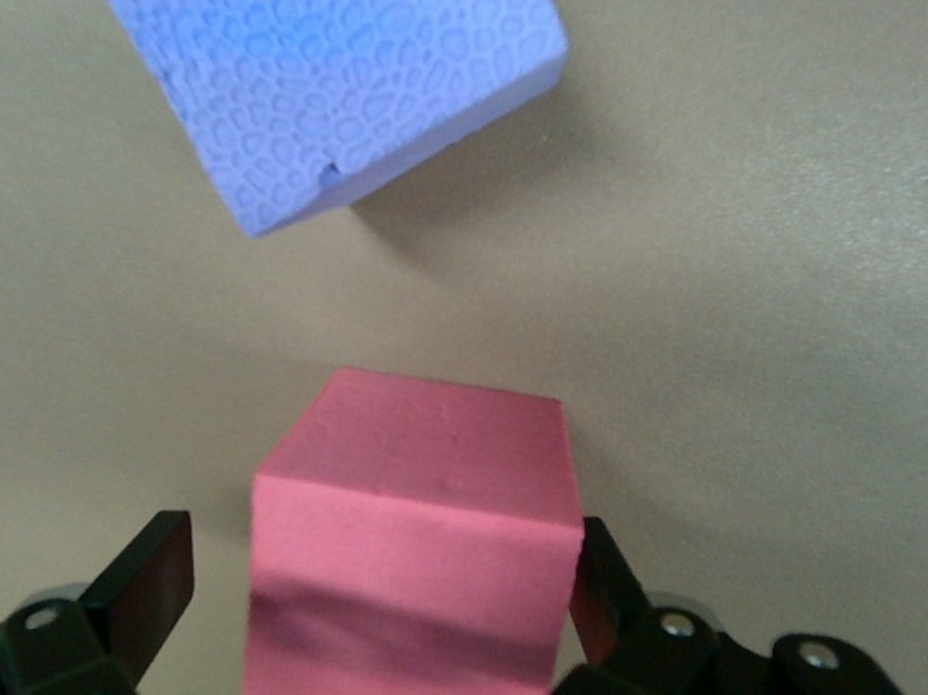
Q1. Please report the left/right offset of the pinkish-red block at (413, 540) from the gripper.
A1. Maybe 0.9 centimeters to the right.

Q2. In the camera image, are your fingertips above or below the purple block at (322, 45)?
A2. In the camera image, the fingertips are below the purple block at (322, 45).

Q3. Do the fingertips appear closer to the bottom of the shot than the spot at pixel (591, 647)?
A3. No.

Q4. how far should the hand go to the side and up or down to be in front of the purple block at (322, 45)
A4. Roughly 0.4 centimeters to the left and 10.7 centimeters up.

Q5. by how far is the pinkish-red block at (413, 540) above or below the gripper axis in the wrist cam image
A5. 2.5 centimeters up.

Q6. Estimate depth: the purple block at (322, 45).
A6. Roughly 9.5 centimeters from the viewpoint.

